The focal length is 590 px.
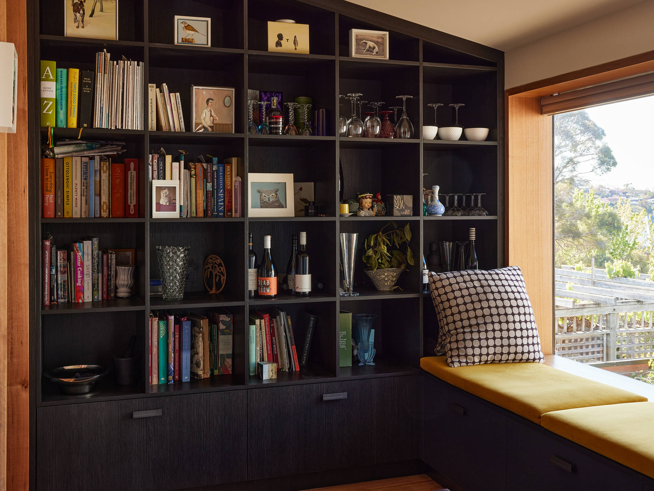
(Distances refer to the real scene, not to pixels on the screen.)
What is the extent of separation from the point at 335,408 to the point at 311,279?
2.37 ft

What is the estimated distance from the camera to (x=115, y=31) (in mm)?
2697

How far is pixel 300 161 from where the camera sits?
332 centimetres

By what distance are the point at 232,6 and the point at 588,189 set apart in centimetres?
209

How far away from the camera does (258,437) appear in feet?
9.46

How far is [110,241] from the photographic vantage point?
3.02m

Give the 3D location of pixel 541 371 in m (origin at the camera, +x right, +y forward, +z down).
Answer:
(0.99, 2.70, 0.59)

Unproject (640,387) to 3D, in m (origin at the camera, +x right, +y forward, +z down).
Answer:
(1.47, 2.71, 0.67)

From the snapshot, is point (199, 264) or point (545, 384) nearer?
point (545, 384)

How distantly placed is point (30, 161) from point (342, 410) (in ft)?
6.16

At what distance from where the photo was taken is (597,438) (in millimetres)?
1961

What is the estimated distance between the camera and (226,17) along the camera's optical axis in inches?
122

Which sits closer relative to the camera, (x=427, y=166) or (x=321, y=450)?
(x=321, y=450)

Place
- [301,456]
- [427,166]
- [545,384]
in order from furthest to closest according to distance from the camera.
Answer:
[427,166]
[301,456]
[545,384]

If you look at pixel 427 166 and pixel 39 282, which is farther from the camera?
pixel 427 166

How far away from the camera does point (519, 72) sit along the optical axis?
3.17m

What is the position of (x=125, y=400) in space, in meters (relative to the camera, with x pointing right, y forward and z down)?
(-0.92, 2.70, 0.71)

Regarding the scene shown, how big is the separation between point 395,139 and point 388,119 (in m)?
0.19

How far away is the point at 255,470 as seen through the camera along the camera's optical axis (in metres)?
2.88

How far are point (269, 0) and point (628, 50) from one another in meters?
1.71

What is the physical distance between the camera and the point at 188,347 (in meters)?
2.92

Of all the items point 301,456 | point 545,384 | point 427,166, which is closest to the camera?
point 545,384

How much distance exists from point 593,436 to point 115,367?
212cm
